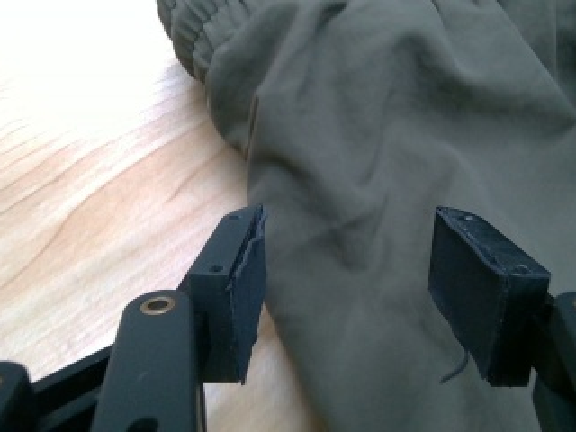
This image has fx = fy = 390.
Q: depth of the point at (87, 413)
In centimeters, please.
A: about 6.5 centimeters
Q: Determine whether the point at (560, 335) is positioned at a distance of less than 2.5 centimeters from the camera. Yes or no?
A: no
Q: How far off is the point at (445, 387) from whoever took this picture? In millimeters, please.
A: about 107 millimeters
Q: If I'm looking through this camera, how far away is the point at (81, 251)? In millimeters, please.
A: about 141 millimeters
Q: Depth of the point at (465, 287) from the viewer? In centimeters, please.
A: about 8.1 centimeters
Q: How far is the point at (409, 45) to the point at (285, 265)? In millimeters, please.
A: about 110 millimeters
